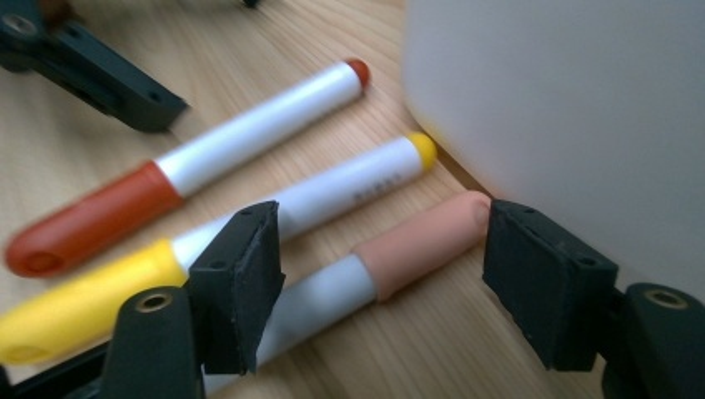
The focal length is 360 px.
1. Point x=67, y=102 nearer to the lens than the red marker at x=250, y=133?
(A) No (B) Yes
A
2. I'd like to know which is nearer the camera: the peach marker at x=419, y=245 or point x=73, y=188.
(A) point x=73, y=188 (B) the peach marker at x=419, y=245
B
3. please estimate depth for the yellow marker at x=350, y=195
(A) 7 centimeters (B) 11 centimeters (C) 4 centimeters
B
4. Do you think the white bin at x=566, y=100 or point x=401, y=344 is closer to the camera?
(A) the white bin at x=566, y=100 (B) point x=401, y=344
A
5. Now find how far the peach marker at x=419, y=245 is from the white bin at x=566, y=100.
(A) 4 centimeters (B) 5 centimeters
B
6. is point x=665, y=92 behind point x=474, y=30 depth-wise
(A) Yes (B) No
B
